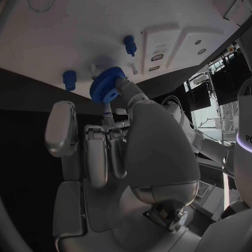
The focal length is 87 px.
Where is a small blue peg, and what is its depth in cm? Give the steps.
Pixel: (69, 79)
Opposite edges: (69, 70), (69, 91)
Span in the image = 91 − 70 = 21 px
True span ≈ 2.6 cm
Depth = focal length × true span / span in the image = 87 × 2.6 / 21 = 10.8 cm
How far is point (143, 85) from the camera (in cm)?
30.2
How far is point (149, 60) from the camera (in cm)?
14.5
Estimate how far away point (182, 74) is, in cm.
30.1
